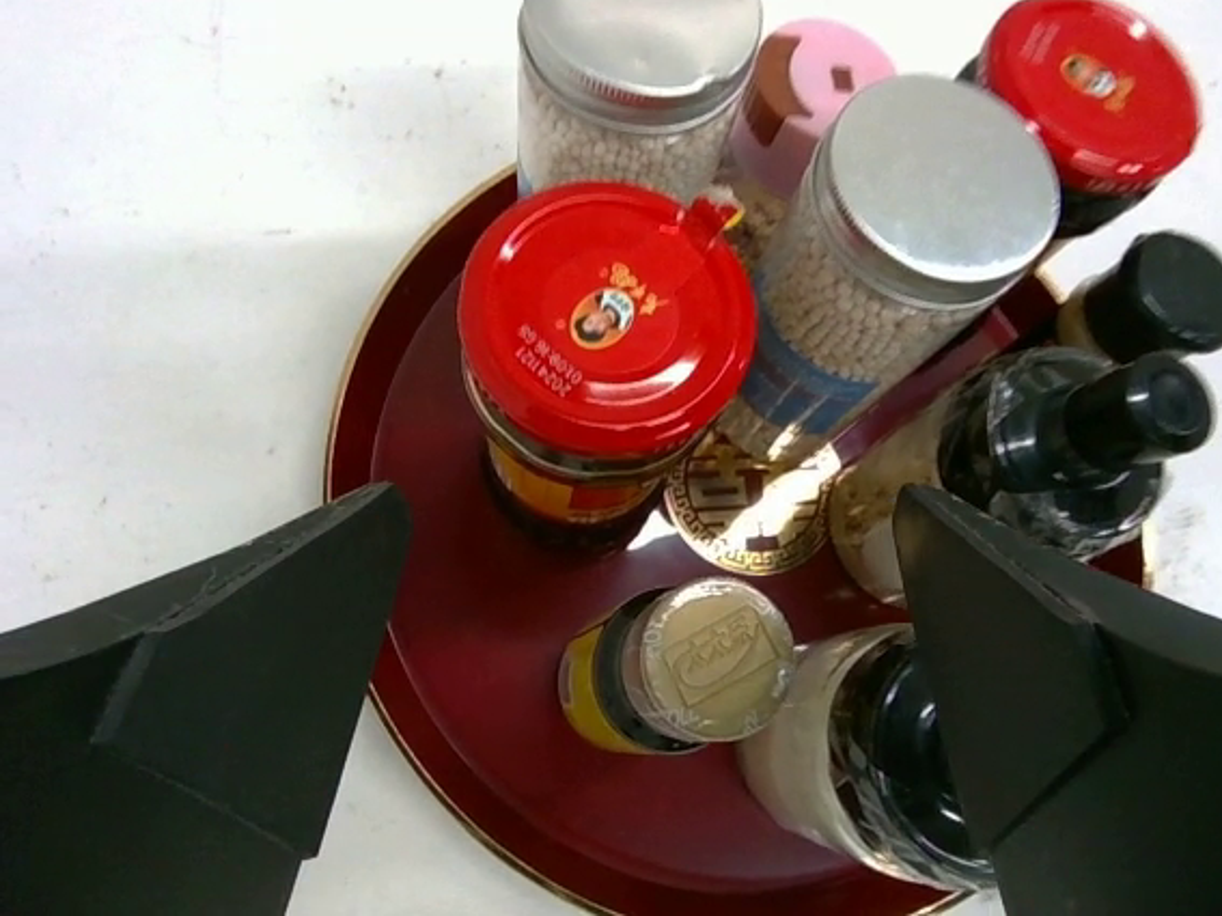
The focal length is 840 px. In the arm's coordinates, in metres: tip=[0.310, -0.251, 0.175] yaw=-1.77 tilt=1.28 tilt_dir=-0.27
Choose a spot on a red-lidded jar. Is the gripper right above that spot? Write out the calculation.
Red-lidded jar: pixel (606, 300)
Where the gripper would land: (567, 627)
Gap right in the picture ≈ -0.006 m (as if seen from straight overhead; perspective puts the point's pixel right of the landing spot)
Gap up in the picture ≈ 0.051 m
Picture right, in the arm's axes = (cos(yaw), sin(yaw)) = (cos(-1.77), sin(-1.77)) = (-0.198, -0.980)
Picture up, in the arm's axes = (-sin(yaw), cos(yaw)) = (0.980, -0.198)
Move = gap right × picture right + gap up × picture up = -0.006 × (-0.198, -0.980) + 0.051 × (0.980, -0.198) = (0.051, -0.004) m
Goal = tip + move = (0.310, -0.251) + (0.051, -0.004) = (0.361, -0.255) m
Length of the move = √(0.051² + (-0.004)²) = 0.051 m
Lined up (within 0.02 m)? 0.051 ≥ 0.02, so no
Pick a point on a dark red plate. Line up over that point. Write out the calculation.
Dark red plate: pixel (626, 835)
Where the gripper would land: (567, 627)
Gap right in the picture ≈ 0.021 m
Gap up in the picture ≈ -0.066 m
Picture right, in the arm's axes = (cos(yaw), sin(yaw)) = (cos(-1.77), sin(-1.77)) = (-0.198, -0.980)
Picture up, in the arm's axes = (-sin(yaw), cos(yaw)) = (0.980, -0.198)
Move = gap right × picture right + gap up × picture up = 0.021 × (-0.198, -0.980) + (-0.066) × (0.980, -0.198) = (-0.069, -0.008) m
Goal = tip + move = (0.310, -0.251) + (-0.069, -0.008) = (0.241, -0.259) m
Length of the move = √((-0.069)² + (-0.008)²) = 0.069 m
Lined up before moving (within 0.02 m)? 0.069 ≥ 0.02, so no
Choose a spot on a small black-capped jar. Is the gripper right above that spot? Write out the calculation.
Small black-capped jar: pixel (1171, 296)
Where the gripper would land: (567, 627)
Gap right in the picture ≈ 0.168 m
Gap up in the picture ≈ 0.086 m
Picture right, in the arm's axes = (cos(yaw), sin(yaw)) = (cos(-1.77), sin(-1.77)) = (-0.198, -0.980)
Picture up, in the arm's axes = (-sin(yaw), cos(yaw)) = (0.980, -0.198)
Move = gap right × picture right + gap up × picture up = 0.168 × (-0.198, -0.980) + 0.086 × (0.980, -0.198) = (0.051, -0.182) m
Goal = tip + move = (0.310, -0.251) + (0.051, -0.182) = (0.361, -0.433) m
Length of the move = √(0.051² + (-0.182)²) = 0.189 m
Lined up (within 0.02 m)? 0.189 ≥ 0.02, so no
